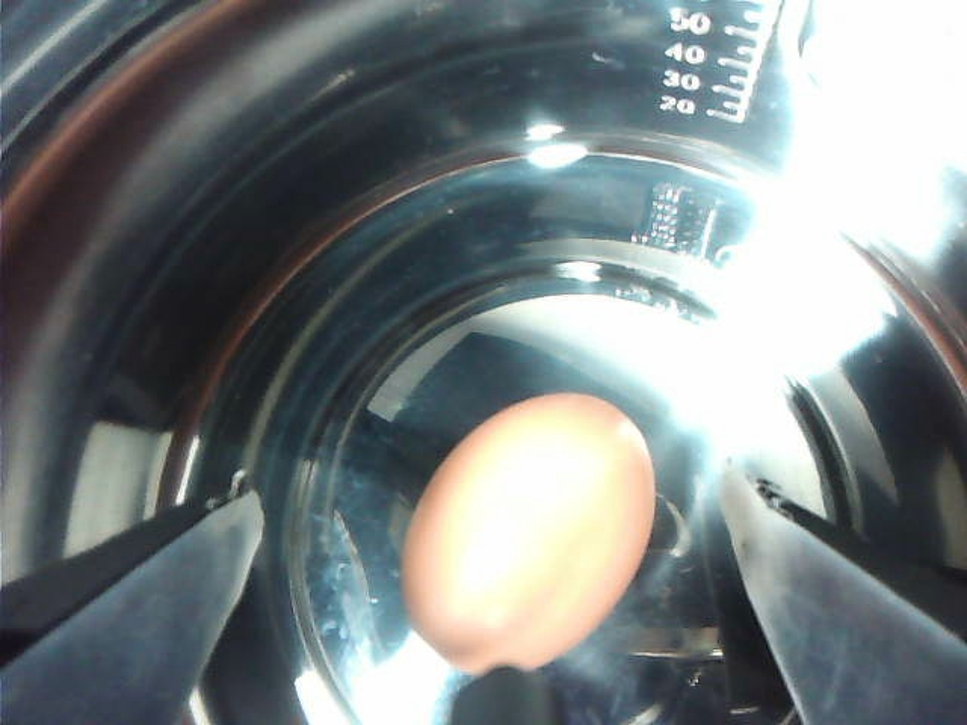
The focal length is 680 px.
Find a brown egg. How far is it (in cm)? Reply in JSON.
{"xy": [529, 535], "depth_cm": 11.5}
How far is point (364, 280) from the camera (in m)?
0.19
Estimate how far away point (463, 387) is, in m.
0.20
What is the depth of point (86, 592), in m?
0.08
